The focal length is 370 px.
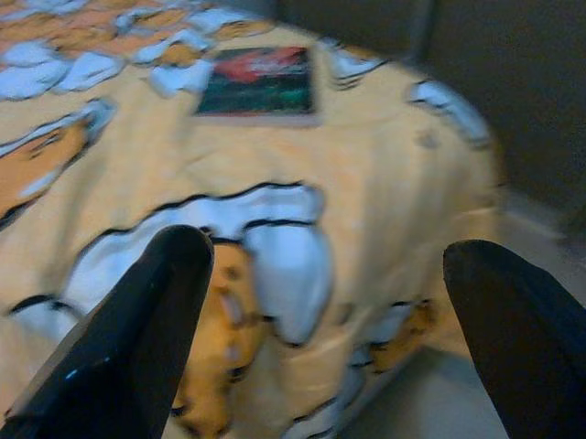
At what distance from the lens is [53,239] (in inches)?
11.37

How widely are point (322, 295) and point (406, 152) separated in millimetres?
196

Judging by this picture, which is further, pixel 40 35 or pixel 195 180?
pixel 40 35

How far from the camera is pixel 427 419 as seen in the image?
0.800 m

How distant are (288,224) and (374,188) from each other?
4.13 inches

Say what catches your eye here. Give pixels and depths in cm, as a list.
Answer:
- book [258,82]: 47.6 cm

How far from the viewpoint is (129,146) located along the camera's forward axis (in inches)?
14.55

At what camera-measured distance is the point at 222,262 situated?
0.977 feet

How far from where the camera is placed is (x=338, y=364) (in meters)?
0.351

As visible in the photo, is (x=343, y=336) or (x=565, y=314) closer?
(x=565, y=314)

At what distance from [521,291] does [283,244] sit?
259 millimetres

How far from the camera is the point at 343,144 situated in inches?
15.91

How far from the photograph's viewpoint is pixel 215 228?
1.011 feet

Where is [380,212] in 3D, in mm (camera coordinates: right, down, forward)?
(87, -8, 383)

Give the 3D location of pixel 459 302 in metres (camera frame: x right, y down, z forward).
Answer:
(0.042, 0.021, 0.096)

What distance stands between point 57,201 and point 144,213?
7.7 centimetres

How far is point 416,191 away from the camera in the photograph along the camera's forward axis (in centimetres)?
41.3

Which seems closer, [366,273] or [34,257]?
[34,257]
